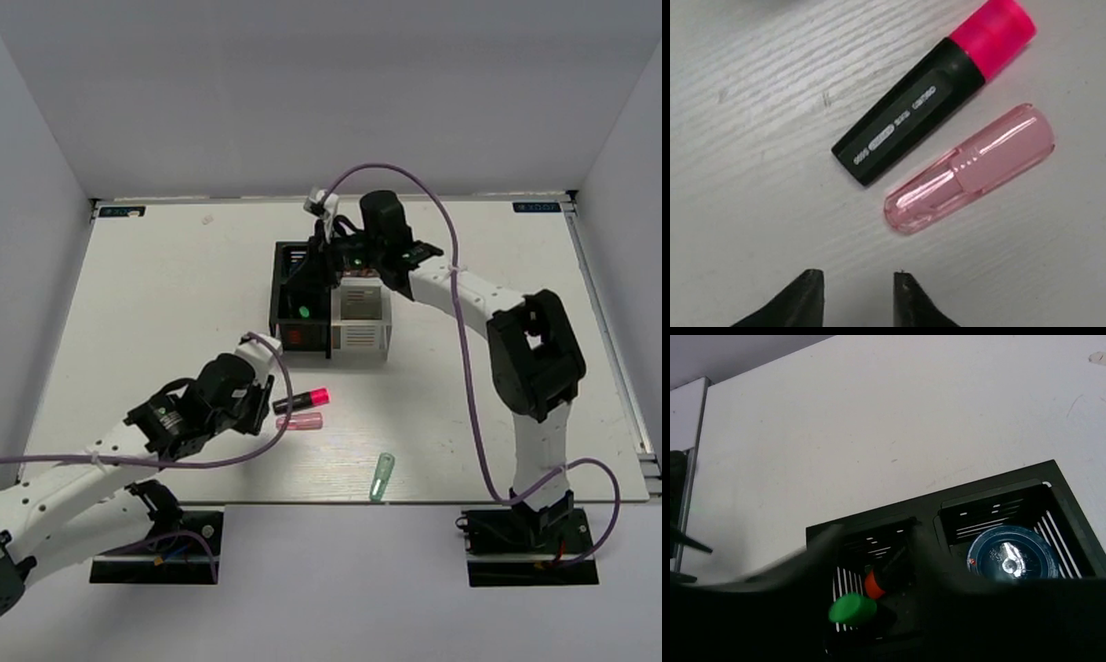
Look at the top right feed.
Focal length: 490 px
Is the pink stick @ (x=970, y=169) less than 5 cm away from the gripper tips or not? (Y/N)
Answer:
N.
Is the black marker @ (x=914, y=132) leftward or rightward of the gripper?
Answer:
Going by the photo, right.
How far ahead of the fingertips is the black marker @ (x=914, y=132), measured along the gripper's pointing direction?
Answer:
8.9 cm.
